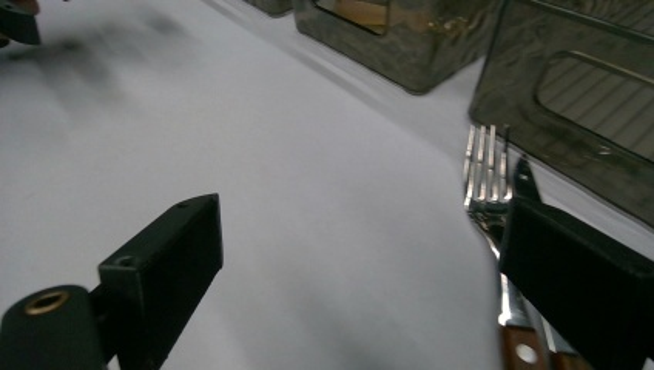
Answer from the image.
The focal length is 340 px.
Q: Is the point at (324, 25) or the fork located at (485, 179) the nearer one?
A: The fork located at (485, 179).
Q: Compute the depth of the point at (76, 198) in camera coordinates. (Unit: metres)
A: 0.202 m.
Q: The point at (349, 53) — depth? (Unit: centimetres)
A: 26.3 cm.
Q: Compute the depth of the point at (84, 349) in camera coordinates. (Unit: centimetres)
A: 4.7 cm.
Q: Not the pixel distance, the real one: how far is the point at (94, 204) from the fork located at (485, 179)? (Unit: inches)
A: 8.9 in.
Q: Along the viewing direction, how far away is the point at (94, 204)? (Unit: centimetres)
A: 19.8 cm.
